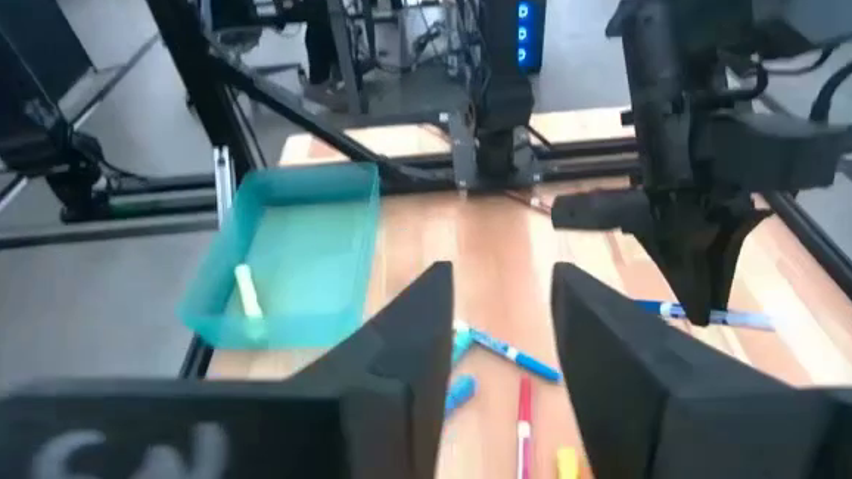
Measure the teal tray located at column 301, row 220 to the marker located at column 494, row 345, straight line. Roughly 34.0 cm.
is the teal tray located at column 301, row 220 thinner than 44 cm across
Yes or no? Yes.
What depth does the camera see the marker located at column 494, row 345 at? Roughly 50.6 cm.
